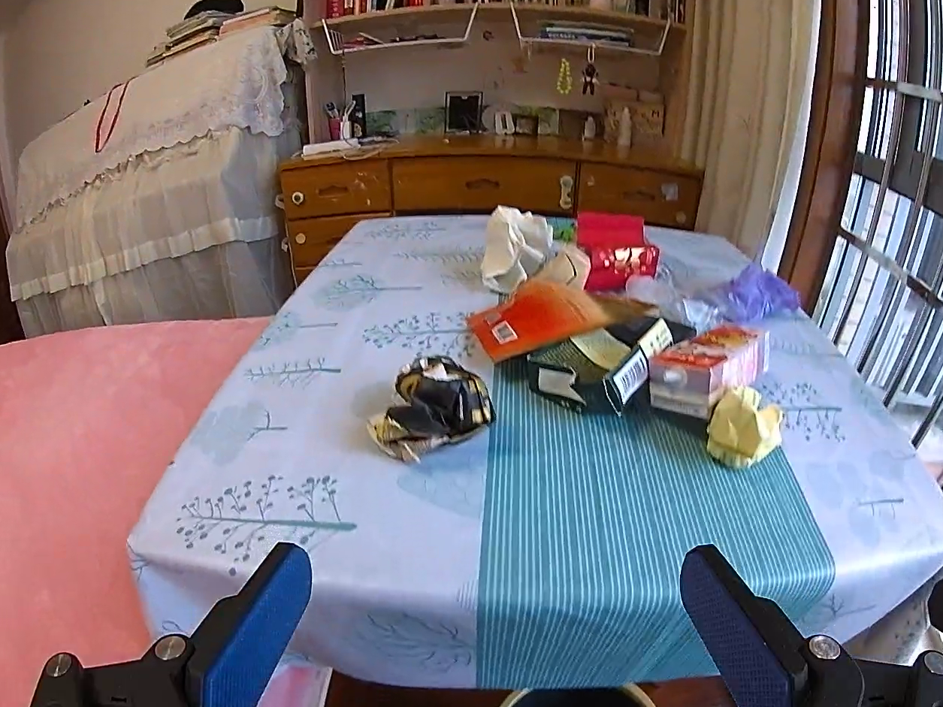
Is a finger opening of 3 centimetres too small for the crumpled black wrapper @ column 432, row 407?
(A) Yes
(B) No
(A) Yes
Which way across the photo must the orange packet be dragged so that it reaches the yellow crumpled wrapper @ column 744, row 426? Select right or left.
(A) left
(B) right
(B) right
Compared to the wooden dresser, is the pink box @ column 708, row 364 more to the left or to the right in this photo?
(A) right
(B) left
(A) right
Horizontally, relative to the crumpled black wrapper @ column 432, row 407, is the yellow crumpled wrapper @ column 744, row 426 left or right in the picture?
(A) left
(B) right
(B) right
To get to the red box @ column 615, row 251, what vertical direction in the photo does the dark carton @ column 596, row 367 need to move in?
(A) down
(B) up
(B) up
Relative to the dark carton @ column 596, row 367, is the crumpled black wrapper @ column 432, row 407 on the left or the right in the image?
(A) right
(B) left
(B) left
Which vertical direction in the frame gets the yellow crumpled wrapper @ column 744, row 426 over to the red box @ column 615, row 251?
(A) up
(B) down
(A) up
